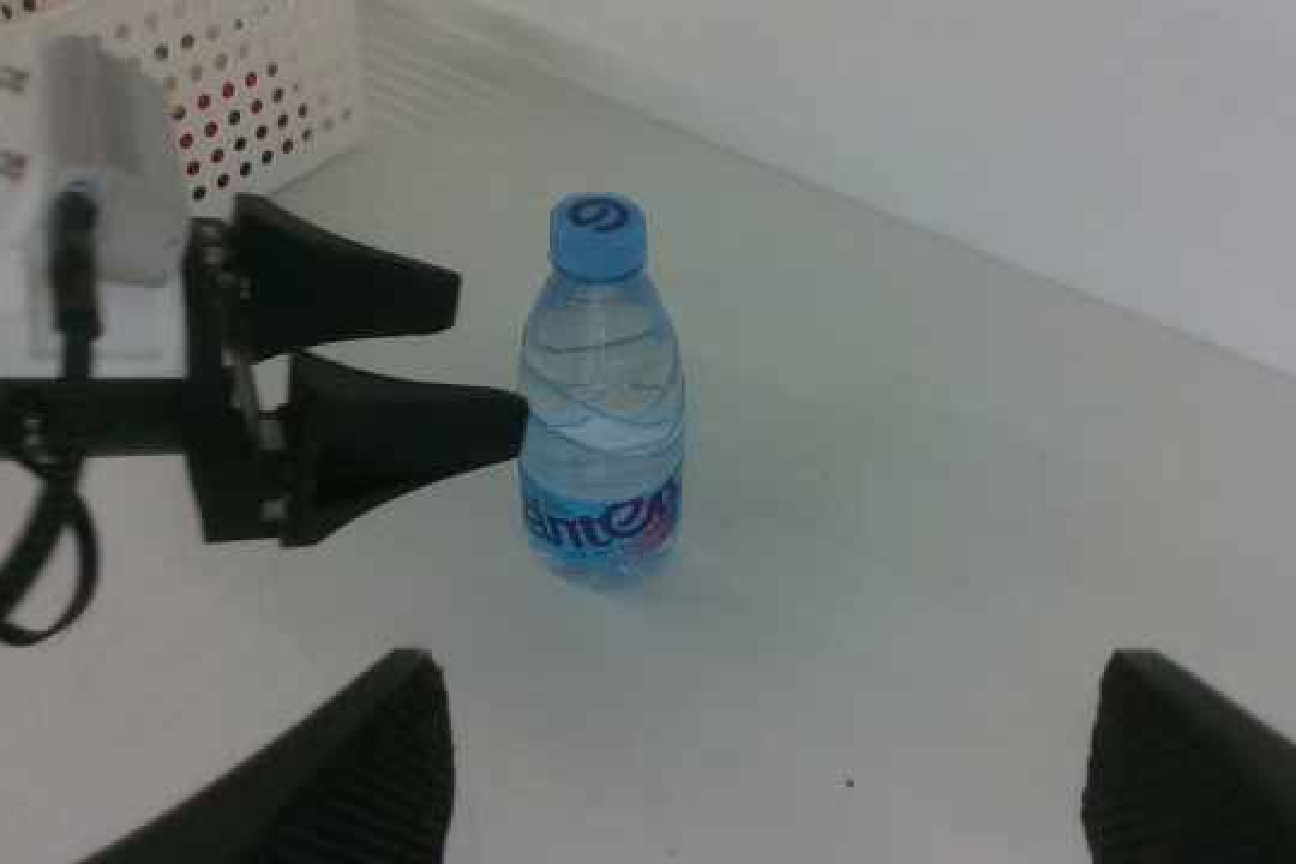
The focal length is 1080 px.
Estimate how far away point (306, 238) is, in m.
0.349
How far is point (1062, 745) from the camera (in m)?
0.414
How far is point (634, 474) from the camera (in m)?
0.409
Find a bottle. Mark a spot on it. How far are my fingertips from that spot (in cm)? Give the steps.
Where the fingertips would meet: pixel (779, 720), depth ≈ 11.9 cm
Bottle: pixel (603, 397), depth ≈ 38.4 cm
Ahead = object depth - fingertip depth = 38.4 - 11.9 = 26.5 cm
Right of the fingertips ≈ -4.8 cm
Down from the fingertips ≈ -4.4 cm
Straight-line distance = √(ahead² + right² + down²) = √(26.5² + (-4.8)² + (-4.4)²) = 27.3 cm
